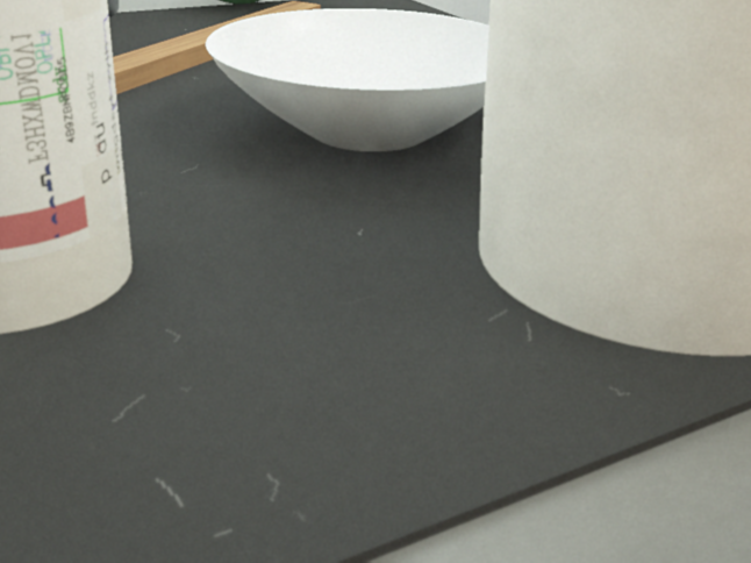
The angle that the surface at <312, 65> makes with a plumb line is 50°.
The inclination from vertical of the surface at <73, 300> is 0°.
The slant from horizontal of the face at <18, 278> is 90°.
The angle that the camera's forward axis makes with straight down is 62°.
